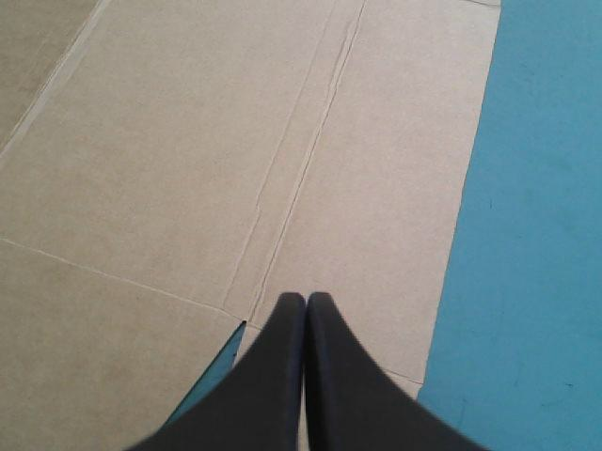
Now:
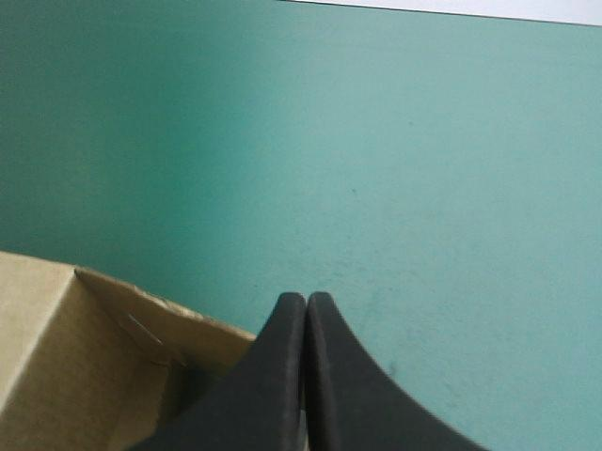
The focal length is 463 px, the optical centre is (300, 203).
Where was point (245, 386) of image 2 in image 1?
on the gripper
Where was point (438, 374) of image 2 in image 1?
[521, 57]
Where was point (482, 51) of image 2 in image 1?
out of view
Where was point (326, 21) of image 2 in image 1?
out of view
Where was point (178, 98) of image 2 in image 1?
out of view
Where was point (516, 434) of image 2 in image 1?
[597, 111]
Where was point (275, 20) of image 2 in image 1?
out of view
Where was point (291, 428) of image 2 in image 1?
on the gripper
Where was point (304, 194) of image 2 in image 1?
out of view
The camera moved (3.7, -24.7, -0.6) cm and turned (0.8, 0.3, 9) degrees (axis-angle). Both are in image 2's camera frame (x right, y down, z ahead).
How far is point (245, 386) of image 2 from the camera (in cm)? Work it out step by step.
Same point in image 1: it moves with the camera, so can't triangulate
Depth by eye ≈ 7.6 cm
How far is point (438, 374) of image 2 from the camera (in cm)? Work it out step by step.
Same point in image 1: (521, 57)
Lens distortion: small
With the camera's turn undone = (521, 57) rotated by (-0.8, -0.3, -9) degrees = (492, 32)
Shift in y = 32 − 374 = -342 px
Pixels from centre = 32 − 203 = -171 px
Depth = (focal length × move down − pixels from centre × move ahead) ÷ shift = (463 × (-24.7) − (-171) × (-0.6)) ÷ (-342) = (-11436.1 − 102.6) ÷ (-342) = -11538.7 ÷ (-342) = 33.7 cm
